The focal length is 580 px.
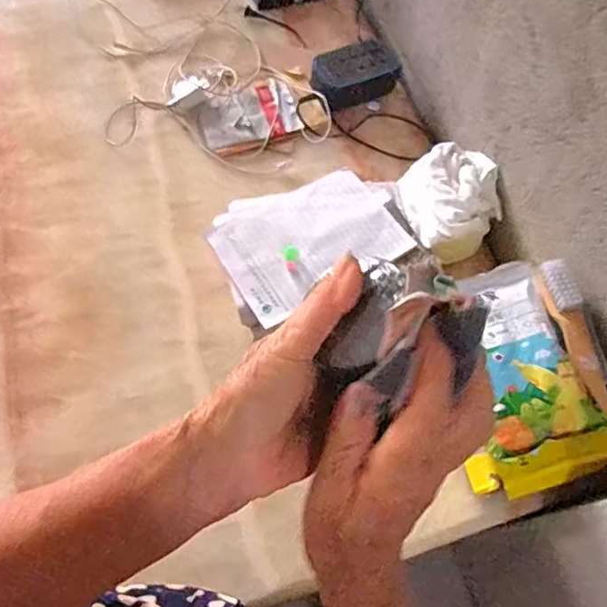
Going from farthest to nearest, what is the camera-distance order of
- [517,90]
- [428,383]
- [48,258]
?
[48,258] > [517,90] > [428,383]

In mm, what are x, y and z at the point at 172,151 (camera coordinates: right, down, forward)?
(-219, -255, 979)

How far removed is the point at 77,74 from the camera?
1056 millimetres

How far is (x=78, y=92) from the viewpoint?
1041mm

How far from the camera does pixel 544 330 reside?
693 mm

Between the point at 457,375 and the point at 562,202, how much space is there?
57.2 centimetres

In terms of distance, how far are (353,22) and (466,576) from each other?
107.0 centimetres

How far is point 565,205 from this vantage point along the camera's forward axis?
0.745 metres

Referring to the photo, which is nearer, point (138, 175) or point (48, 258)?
point (48, 258)

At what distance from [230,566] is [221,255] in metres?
0.424

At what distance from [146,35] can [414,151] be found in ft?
1.800

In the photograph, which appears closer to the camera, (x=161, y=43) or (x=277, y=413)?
(x=277, y=413)

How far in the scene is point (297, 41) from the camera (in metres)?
1.093

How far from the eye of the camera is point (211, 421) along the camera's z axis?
26.8 cm

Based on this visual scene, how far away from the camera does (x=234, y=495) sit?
0.275 m

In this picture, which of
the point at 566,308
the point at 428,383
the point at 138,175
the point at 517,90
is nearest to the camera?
the point at 428,383

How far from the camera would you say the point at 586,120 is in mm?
666

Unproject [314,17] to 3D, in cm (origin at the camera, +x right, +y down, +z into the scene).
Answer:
(2.2, -55.4, 111.6)

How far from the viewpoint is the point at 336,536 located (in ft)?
0.897

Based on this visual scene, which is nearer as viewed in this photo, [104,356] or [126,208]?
[104,356]

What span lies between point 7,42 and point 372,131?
0.699 metres

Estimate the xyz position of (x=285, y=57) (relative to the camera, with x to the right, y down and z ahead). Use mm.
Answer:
(-34, -459, 1078)

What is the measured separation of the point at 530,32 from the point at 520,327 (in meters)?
0.373
